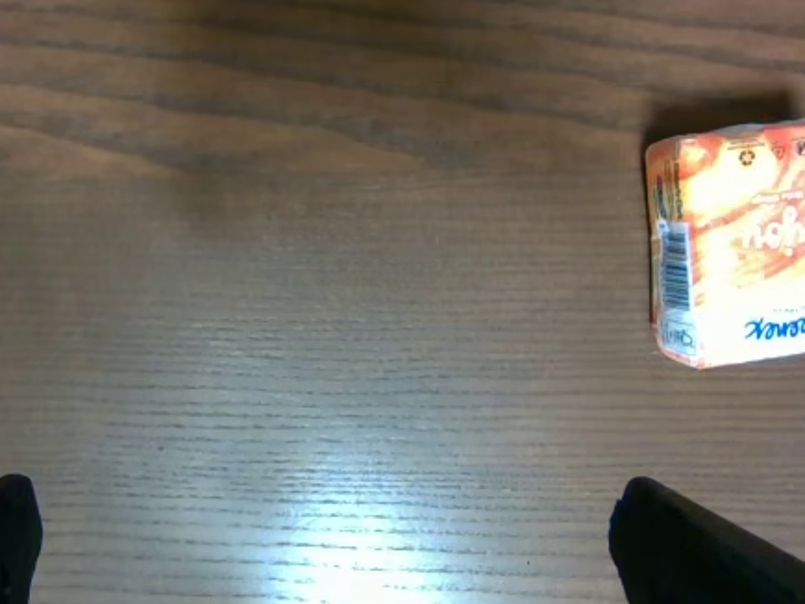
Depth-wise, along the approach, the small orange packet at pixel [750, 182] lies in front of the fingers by 110mm.
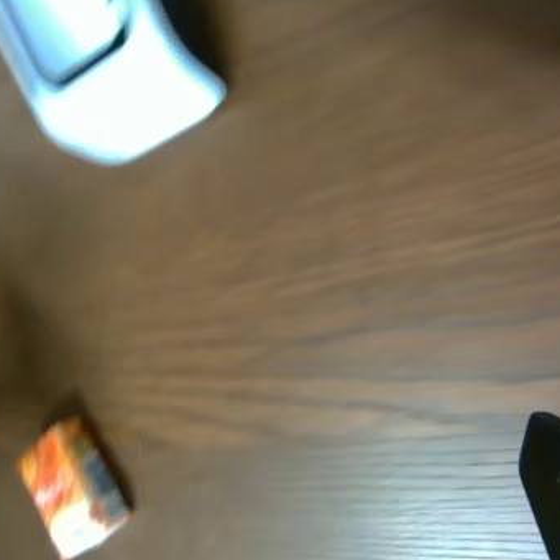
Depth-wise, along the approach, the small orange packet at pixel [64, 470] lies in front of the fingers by 184mm.
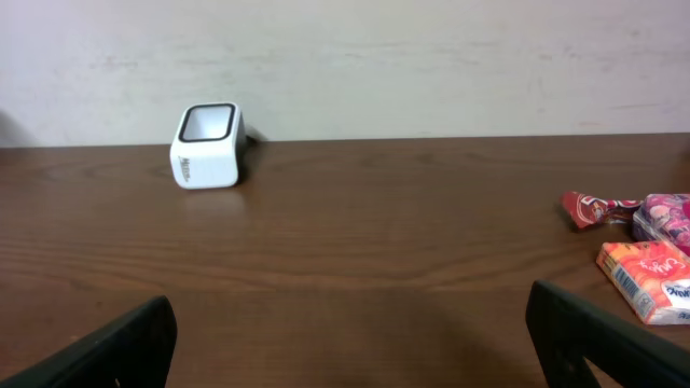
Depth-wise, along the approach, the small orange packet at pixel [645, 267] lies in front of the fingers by 168mm.
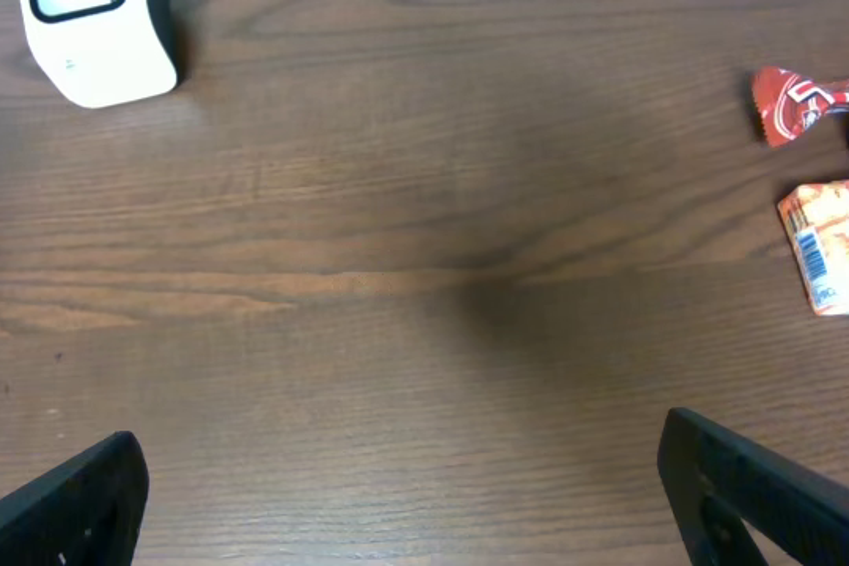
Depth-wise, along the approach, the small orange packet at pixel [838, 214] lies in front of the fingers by 203mm.
